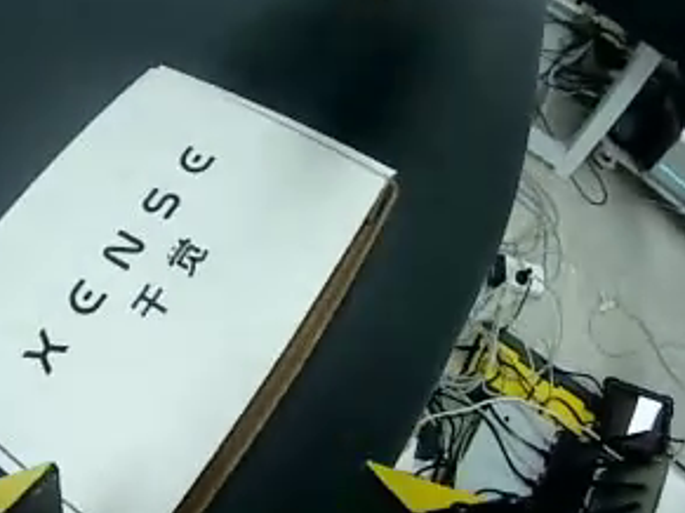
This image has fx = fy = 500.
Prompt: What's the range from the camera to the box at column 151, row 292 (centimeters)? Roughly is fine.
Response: 18 centimeters

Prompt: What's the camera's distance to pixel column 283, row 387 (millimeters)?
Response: 211 millimeters

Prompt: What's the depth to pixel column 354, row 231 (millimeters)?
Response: 217 millimeters

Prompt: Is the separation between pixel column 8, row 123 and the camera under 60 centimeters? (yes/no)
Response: Yes

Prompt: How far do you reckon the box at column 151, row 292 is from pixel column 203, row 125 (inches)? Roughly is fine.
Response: 4 inches

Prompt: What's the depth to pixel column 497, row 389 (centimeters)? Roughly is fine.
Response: 101 centimeters

